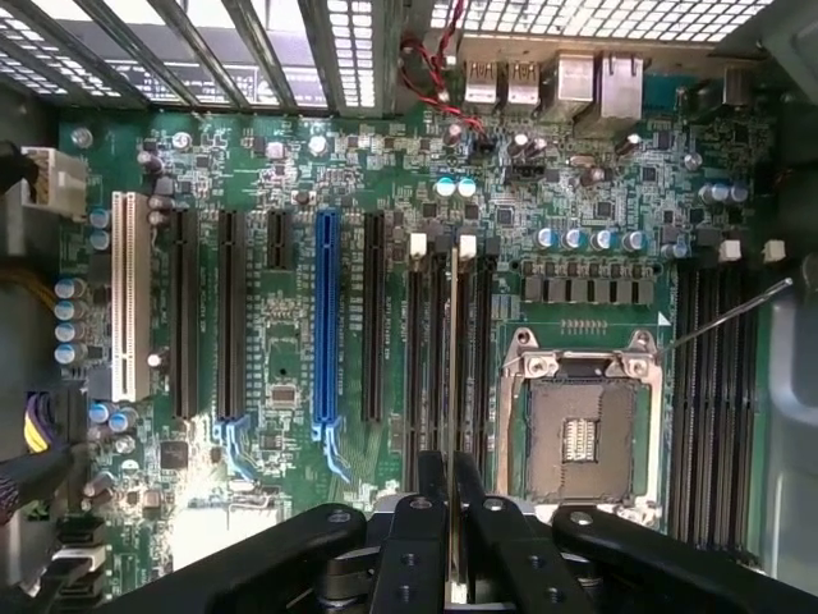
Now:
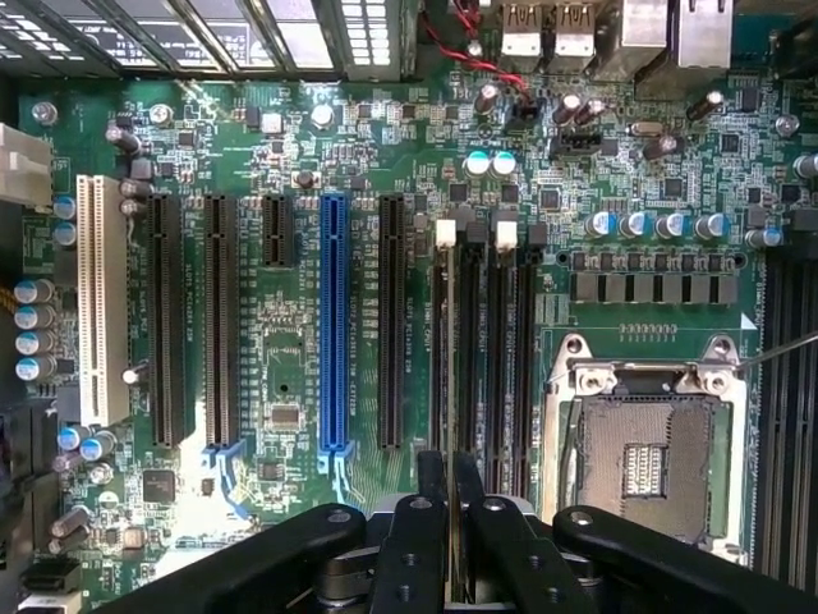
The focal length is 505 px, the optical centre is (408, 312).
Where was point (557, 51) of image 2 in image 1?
[509, 99]
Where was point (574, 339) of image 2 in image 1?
[523, 332]
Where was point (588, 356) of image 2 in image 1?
[535, 346]
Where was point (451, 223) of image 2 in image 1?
[423, 236]
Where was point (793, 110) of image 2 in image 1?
[697, 149]
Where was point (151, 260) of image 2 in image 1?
[173, 263]
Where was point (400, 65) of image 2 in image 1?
[383, 106]
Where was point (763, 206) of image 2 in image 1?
[675, 226]
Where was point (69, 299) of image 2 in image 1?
[99, 295]
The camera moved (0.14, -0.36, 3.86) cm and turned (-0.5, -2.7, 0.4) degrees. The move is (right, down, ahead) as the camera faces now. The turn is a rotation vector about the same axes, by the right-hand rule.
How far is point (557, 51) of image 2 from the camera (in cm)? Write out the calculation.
In image 1: (509, 99)
Lens distortion: small
Without the rotation = (509, 99) rotated by (0.5, 2.7, -0.4) degrees = (533, 91)
Shift in y = 91 - 51 = 40 px
Pixels from centre = 91 - 312 = -221 px
Depth = (focal length * move down - pixels from centre * move ahead) / shift = (505 * (-0.36) - (-221) * 3.86) / 40 = (-181.8 - (-853.06)) / 40 = 671.26 / 40 = 16.8 cm
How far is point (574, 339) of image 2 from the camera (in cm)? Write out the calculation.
In image 1: (523, 332)
Lens distortion: small
Without the rotation = (523, 332) rotated by (0.5, 2.7, -0.4) degrees = (548, 327)
Shift in x = 548 - 574 = -26 px
Pixels from centre = 548 - 408 = 140 px
Depth = (focal length * move right - pixels from centre * move ahead) / shift = (505 * 0.14 - 140 * 3.86) / (-26) = (70.7 - 540.4) / (-26) = -469.7 / (-26) = 18.1 cm
